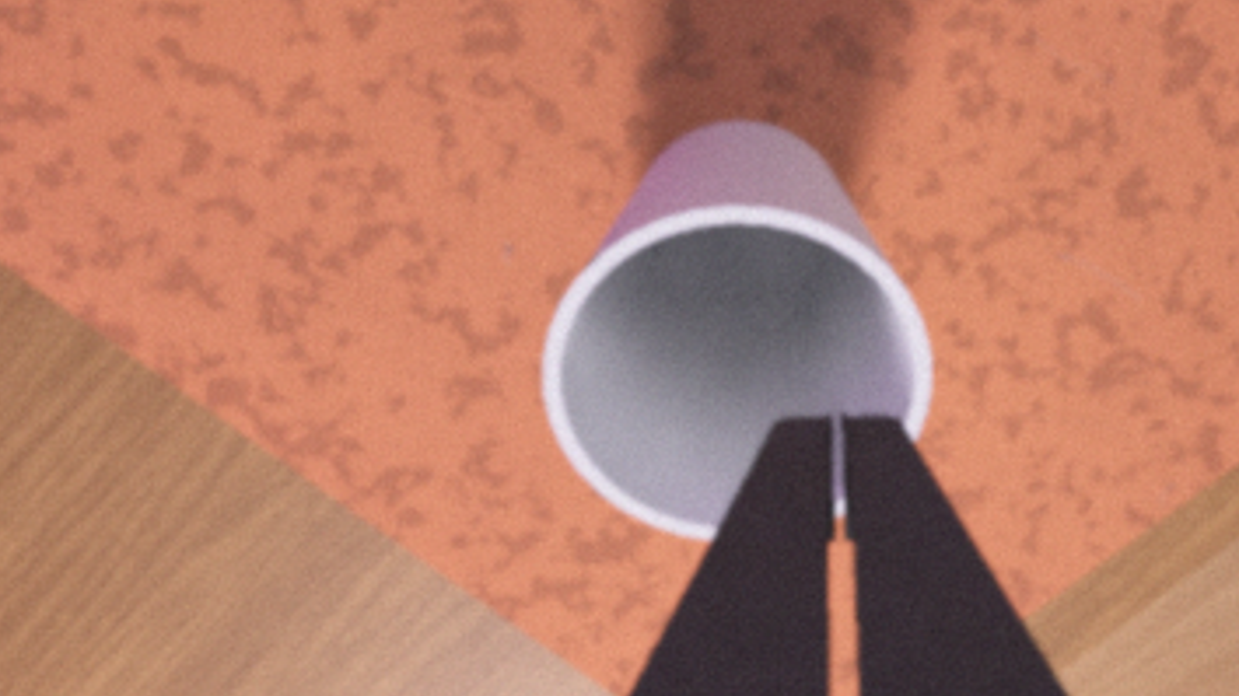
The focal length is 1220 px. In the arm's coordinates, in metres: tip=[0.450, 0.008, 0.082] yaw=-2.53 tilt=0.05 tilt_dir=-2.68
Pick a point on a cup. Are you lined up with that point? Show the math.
Cup: at (726, 327)
Going straight down, the gripper lands at: (789, 44)
Gap right in the image ≈ -0.019 m
Gap up in the image ≈ -0.067 m
Image right, in the arm's axes = (cos(yaw), sin(yaw)) = (cos(-2.53), sin(-2.53)) = (-0.819, -0.574)
Image up, in the arm's axes = (-sin(yaw), cos(yaw)) = (0.574, -0.819)
Move = gap right × image right + gap up × image up = -0.019 × (-0.819, -0.574) + (-0.067) × (0.574, -0.819) = (-0.023, 0.066) m
Goal = tip + move = (0.450, 0.008) + (-0.023, 0.066) = (0.427, 0.074) m
Length of the move = √((-0.023)² + 0.066²) = 0.070 m
Lined up (within 0.02 m)? 0.070 ≥ 0.02, so no
